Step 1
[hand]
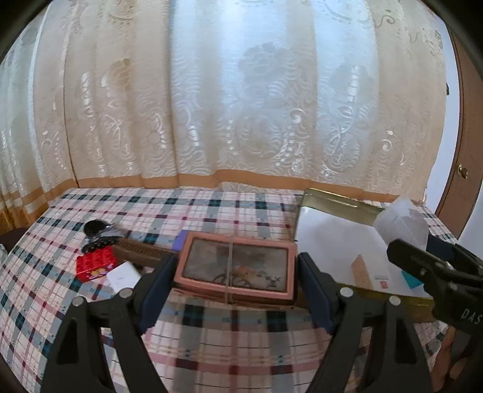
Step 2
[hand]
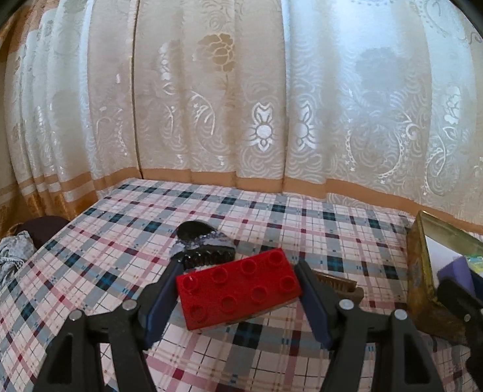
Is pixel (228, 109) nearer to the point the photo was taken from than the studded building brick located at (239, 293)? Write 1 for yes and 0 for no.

0

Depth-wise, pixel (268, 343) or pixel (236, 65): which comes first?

Pixel (268, 343)

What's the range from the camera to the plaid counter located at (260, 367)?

Approx. 11.3 centimeters

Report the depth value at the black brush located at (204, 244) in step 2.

Approx. 20.5 centimeters

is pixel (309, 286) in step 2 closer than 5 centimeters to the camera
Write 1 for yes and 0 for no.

0

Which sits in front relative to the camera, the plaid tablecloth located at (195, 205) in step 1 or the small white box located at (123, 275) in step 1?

The small white box

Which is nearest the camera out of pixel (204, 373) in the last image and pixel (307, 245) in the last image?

Pixel (204, 373) in the last image

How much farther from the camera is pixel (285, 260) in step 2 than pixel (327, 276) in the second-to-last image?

2.2 centimeters

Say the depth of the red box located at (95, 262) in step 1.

Approx. 17.6 centimeters

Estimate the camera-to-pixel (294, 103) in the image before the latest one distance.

Approx. 28.0 centimeters

